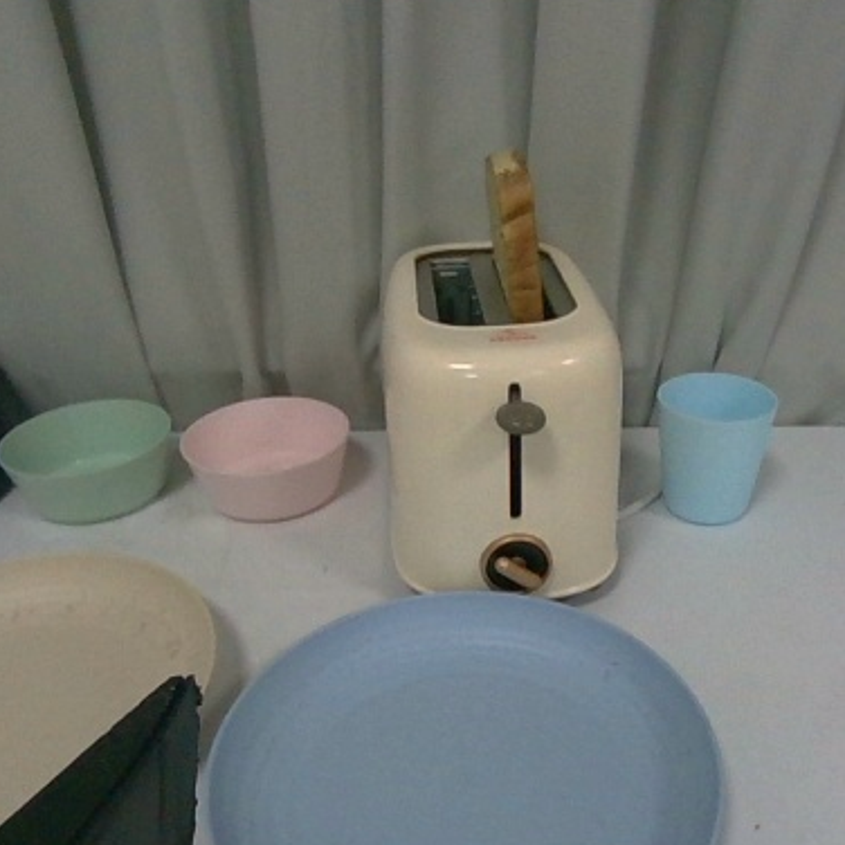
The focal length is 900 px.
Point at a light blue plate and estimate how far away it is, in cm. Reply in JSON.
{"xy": [466, 789], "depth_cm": 40.6}
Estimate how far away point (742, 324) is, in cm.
65.2
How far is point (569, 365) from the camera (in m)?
0.460
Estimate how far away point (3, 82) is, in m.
0.566
